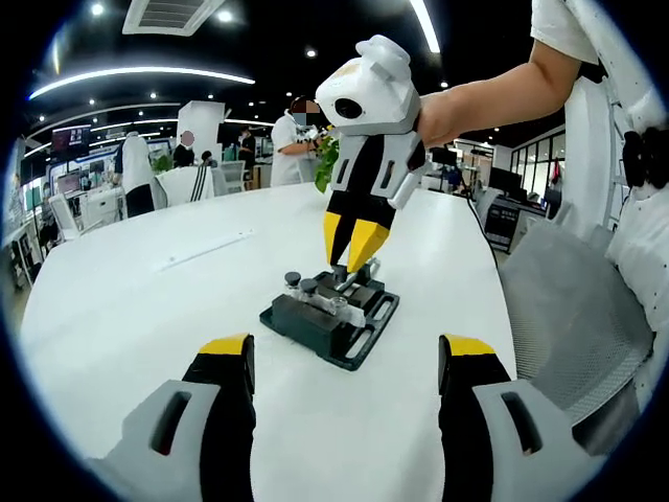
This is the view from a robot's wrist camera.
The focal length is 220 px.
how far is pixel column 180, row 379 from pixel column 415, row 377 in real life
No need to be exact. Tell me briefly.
~0.25 m

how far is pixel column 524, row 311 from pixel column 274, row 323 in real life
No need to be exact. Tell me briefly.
~0.38 m

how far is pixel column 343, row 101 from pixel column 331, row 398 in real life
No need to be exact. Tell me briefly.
~0.26 m

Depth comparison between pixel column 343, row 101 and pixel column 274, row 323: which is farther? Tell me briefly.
Looks like pixel column 274, row 323.

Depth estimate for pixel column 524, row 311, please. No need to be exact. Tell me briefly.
I'd estimate 0.26 m.

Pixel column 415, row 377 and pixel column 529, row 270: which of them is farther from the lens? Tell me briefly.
My answer is pixel column 529, row 270.

